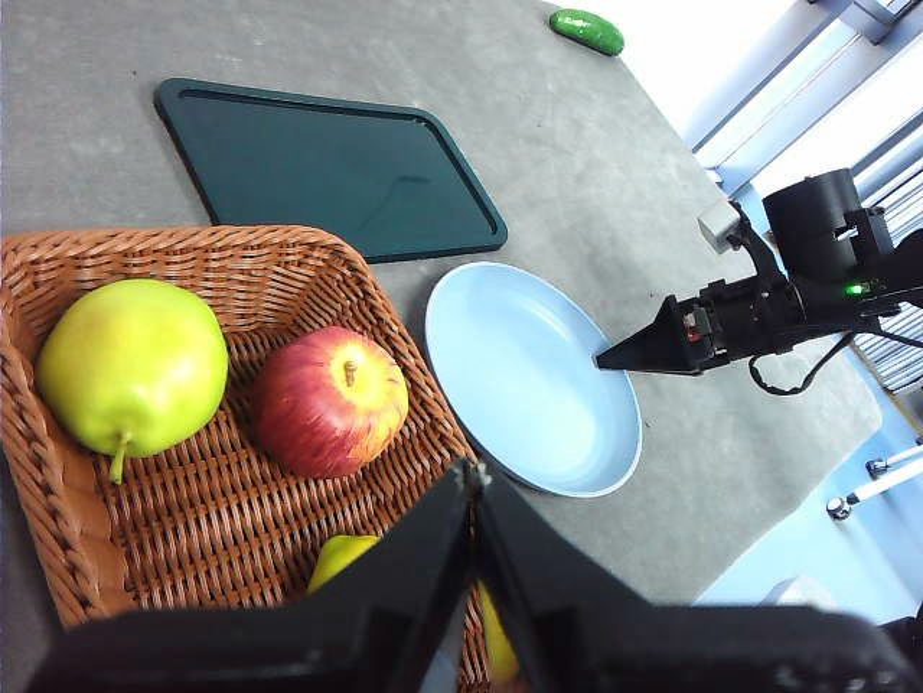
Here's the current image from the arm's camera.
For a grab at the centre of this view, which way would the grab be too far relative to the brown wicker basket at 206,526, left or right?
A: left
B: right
B
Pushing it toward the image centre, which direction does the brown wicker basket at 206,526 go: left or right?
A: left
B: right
B
